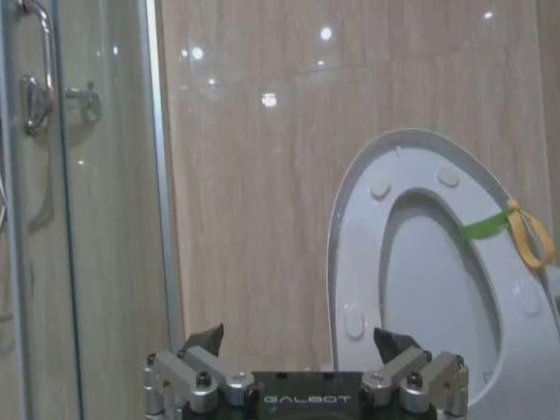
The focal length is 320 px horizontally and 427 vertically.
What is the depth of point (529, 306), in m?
0.51
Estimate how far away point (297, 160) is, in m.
0.86
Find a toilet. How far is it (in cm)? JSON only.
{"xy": [406, 274], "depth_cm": 59.8}
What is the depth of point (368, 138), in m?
0.86
